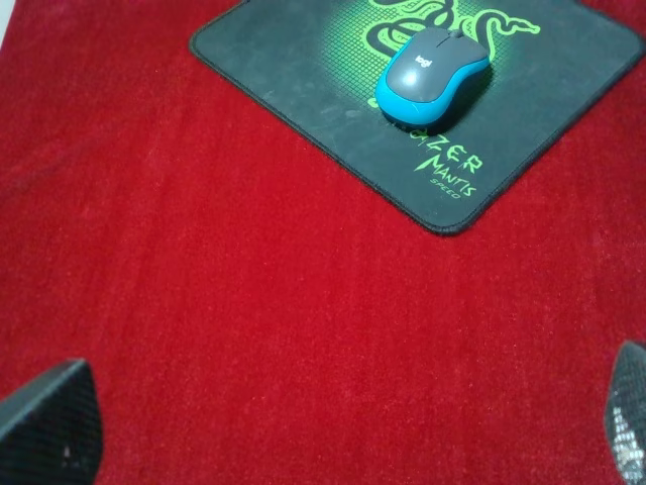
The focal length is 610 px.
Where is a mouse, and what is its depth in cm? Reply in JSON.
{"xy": [420, 81], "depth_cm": 42.0}
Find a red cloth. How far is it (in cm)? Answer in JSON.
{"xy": [275, 330], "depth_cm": 37.0}
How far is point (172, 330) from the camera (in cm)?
37.4
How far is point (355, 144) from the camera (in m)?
0.437
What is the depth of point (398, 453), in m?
0.331
